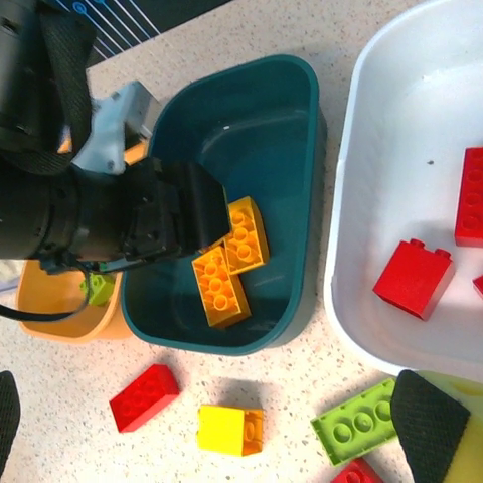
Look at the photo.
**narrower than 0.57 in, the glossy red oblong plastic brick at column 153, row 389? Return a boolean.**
false

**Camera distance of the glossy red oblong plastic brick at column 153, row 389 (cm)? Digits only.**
34.9

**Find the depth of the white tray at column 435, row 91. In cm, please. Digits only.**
29.8

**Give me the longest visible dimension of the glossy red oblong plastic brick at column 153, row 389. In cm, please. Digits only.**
6.8

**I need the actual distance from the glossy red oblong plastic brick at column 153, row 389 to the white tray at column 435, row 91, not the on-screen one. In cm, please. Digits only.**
33.5

